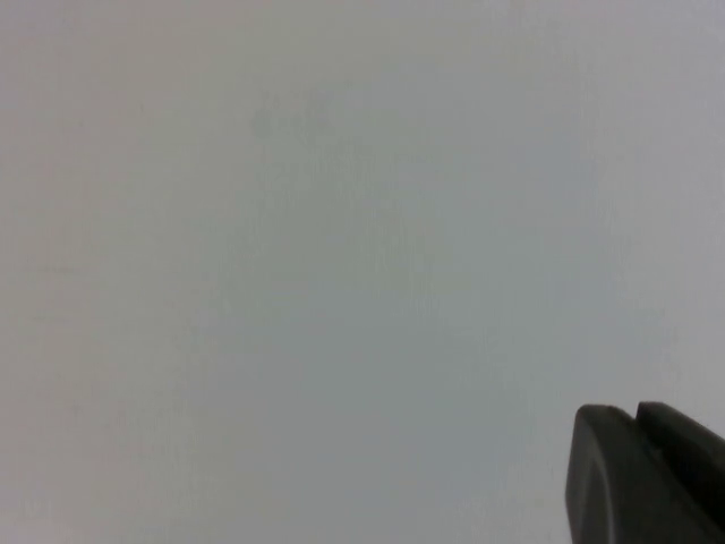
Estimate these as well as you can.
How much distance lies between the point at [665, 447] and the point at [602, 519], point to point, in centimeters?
1.4 centimeters

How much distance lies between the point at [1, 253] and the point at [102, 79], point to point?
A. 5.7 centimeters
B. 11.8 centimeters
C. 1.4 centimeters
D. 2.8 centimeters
B.

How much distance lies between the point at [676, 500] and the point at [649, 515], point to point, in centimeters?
0.6 centimeters

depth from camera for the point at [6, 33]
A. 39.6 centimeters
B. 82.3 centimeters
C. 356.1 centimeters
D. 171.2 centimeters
A.

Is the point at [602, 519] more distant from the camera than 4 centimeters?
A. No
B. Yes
B.

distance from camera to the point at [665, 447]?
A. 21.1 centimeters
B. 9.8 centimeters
B.

